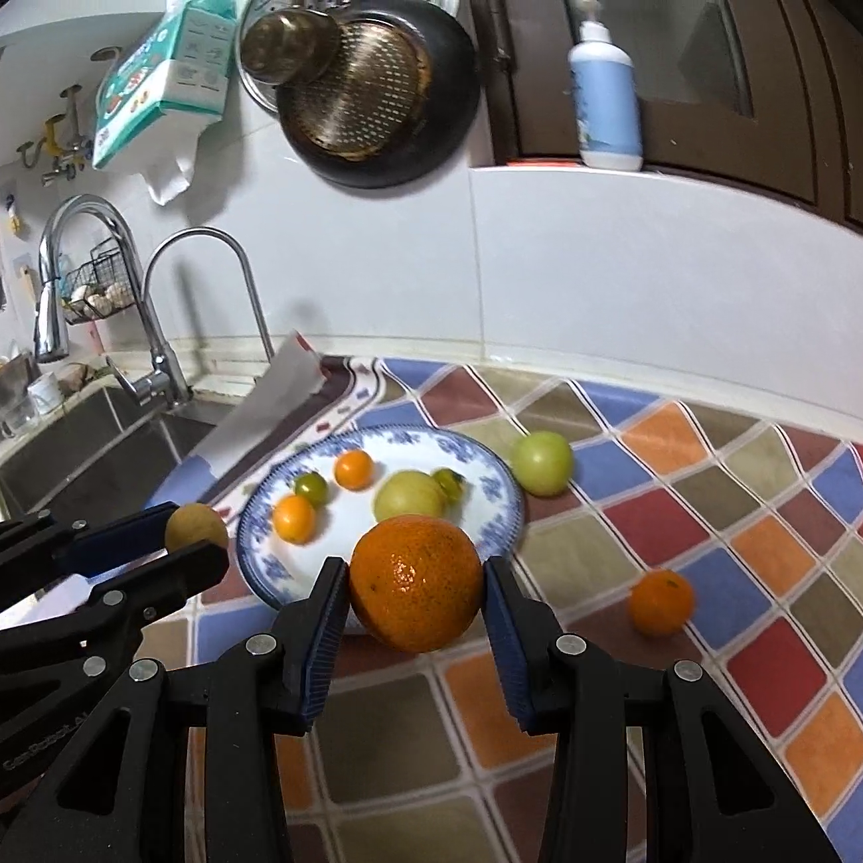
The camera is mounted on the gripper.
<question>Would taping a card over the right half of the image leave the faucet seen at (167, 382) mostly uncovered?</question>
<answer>yes</answer>
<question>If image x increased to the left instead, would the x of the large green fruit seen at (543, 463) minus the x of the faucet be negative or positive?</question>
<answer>negative</answer>
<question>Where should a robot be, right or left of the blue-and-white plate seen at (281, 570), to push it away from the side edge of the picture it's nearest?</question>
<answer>left</answer>
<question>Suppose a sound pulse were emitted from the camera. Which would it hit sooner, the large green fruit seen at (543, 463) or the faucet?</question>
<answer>the large green fruit</answer>
